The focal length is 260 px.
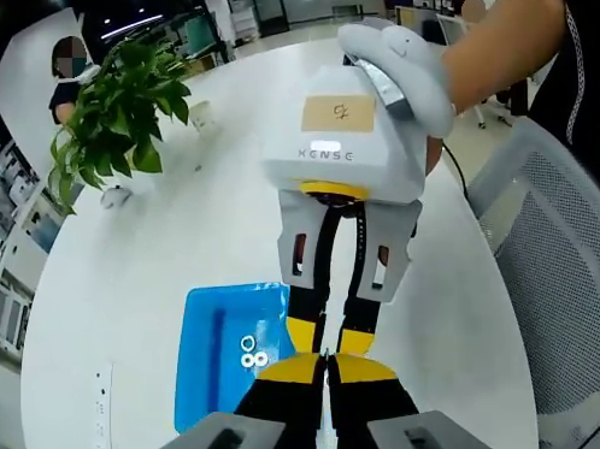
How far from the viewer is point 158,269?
1.224 ft

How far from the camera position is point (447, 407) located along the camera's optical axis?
0.17m

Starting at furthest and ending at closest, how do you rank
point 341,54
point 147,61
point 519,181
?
point 341,54
point 147,61
point 519,181

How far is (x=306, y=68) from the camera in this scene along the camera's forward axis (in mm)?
841

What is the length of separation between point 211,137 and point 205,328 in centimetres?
50.4

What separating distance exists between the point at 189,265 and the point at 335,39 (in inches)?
57.47

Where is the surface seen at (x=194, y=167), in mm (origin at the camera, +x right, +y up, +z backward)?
(-241, 130, -536)

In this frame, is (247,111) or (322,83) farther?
(247,111)

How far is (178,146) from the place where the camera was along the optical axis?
0.64 m

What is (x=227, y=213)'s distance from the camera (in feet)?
1.34

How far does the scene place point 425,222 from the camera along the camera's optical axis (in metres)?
0.31

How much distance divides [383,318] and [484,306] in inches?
4.82

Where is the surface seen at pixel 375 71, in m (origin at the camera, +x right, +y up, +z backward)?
(0.027, 0.060, -0.082)

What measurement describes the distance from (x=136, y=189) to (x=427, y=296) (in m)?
0.68

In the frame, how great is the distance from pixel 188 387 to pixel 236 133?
0.55 meters

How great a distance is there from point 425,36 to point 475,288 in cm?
500.1

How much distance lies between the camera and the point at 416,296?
25.4 cm

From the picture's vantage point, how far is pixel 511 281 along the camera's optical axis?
0.25 m

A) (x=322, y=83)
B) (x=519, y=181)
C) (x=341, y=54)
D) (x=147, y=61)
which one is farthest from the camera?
(x=341, y=54)

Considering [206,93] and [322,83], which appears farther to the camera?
[206,93]

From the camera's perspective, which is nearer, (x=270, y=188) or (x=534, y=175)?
(x=534, y=175)

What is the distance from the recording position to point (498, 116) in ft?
5.19

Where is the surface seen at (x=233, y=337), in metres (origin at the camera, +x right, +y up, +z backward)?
(-0.082, -0.132, -0.272)
